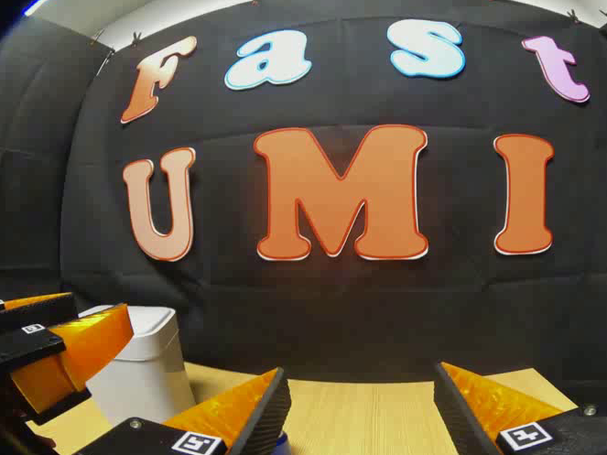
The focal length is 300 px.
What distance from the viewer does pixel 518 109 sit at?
0.52 meters

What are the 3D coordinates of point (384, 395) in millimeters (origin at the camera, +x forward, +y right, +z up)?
(606, 190, -482)

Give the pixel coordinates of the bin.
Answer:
(145,371)

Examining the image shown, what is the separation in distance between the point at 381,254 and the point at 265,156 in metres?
0.36

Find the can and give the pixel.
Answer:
[279, 452]

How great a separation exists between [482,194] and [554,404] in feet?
1.99

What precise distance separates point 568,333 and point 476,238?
1.478ft

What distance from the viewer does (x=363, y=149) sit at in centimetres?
60.6

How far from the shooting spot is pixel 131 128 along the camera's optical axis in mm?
781

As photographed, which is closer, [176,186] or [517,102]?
[517,102]

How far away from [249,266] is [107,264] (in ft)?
1.79

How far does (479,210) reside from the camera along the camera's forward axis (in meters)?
0.56

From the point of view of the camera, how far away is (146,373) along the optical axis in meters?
0.38

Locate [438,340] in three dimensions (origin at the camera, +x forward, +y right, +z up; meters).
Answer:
(0.600, 0.317, -0.307)

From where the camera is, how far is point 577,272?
1.611 ft

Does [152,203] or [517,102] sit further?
[152,203]

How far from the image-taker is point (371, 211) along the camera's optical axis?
1.993ft

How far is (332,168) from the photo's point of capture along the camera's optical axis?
625mm
